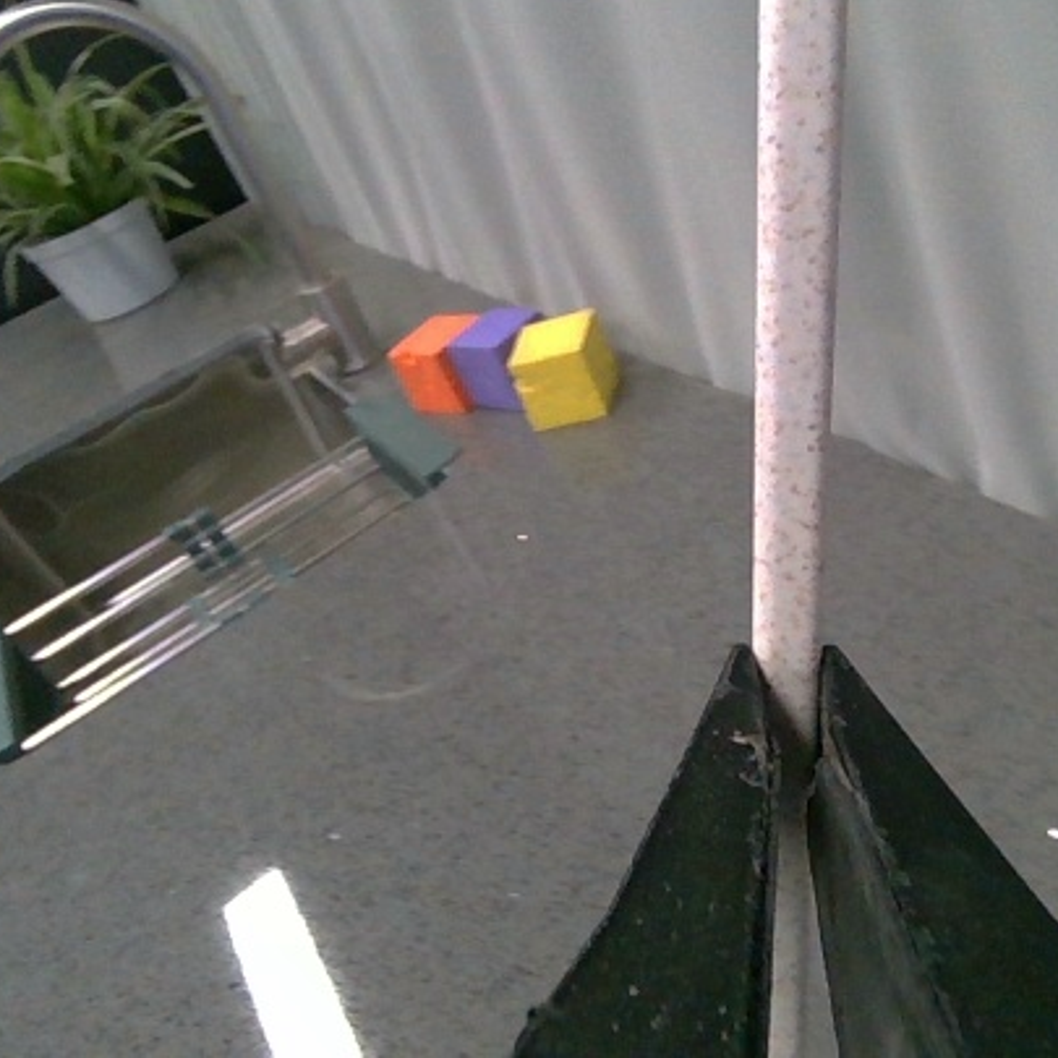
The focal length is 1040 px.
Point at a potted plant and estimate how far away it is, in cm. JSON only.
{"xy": [77, 189], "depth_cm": 135.9}
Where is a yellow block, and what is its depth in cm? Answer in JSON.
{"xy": [562, 367], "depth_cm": 76.2}
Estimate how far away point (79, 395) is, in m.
1.245
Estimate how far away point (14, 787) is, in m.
0.645
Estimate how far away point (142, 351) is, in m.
1.299
